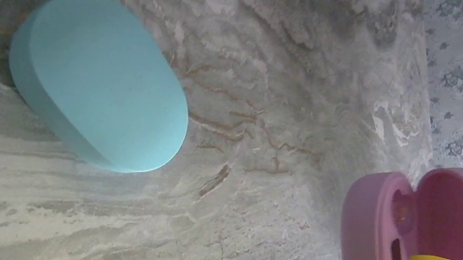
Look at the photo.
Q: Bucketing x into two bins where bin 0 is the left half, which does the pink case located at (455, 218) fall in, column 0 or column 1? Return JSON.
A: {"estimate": "column 1"}
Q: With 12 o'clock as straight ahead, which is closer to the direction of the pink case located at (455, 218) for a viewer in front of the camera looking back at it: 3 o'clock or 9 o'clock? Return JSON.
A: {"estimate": "9 o'clock"}
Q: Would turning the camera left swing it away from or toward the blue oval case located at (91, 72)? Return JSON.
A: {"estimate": "toward"}
